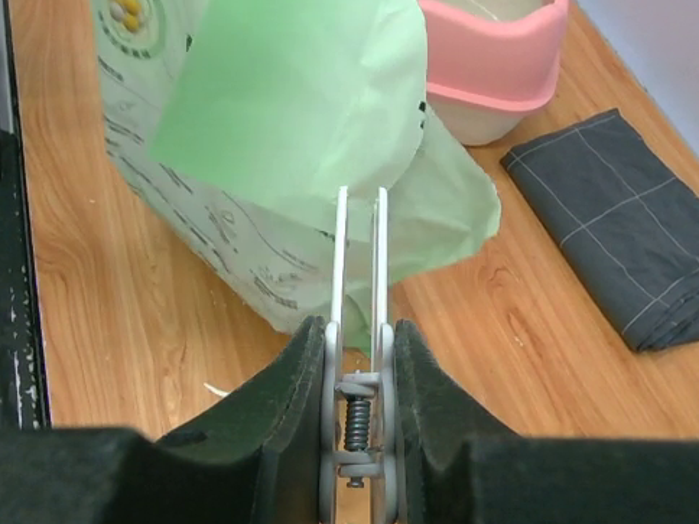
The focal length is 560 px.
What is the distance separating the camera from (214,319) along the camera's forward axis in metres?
0.43

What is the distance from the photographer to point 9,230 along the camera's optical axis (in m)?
0.44

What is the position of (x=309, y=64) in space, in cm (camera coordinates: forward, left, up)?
(17.4, 1.2, 6.1)

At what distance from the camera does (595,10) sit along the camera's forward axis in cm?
78.1

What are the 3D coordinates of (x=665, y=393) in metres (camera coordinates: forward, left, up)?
(0.468, -0.275, -0.114)

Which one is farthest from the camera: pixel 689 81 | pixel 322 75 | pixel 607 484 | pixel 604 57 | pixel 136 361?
pixel 604 57

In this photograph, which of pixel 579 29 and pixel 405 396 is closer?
pixel 405 396

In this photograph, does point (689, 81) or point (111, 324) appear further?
point (689, 81)

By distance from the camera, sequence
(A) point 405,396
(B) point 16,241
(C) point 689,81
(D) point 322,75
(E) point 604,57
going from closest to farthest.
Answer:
1. (A) point 405,396
2. (D) point 322,75
3. (B) point 16,241
4. (C) point 689,81
5. (E) point 604,57

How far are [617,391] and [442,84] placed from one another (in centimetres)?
30.8

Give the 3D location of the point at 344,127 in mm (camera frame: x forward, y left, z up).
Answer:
(182, 1, 43)

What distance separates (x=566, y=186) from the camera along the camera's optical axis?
0.55m

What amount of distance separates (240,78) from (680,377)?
47.7 cm

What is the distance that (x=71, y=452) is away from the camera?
35 mm

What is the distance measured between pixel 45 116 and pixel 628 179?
1.839ft

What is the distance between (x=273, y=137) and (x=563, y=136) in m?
0.48

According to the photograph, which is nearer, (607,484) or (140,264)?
(607,484)

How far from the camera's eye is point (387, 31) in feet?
0.57

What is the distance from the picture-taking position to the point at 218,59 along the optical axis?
0.17 metres

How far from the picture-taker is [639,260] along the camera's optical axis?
0.51 metres

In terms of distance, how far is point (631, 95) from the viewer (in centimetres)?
69.2

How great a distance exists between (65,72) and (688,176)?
0.67m

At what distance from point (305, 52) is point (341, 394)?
0.349ft
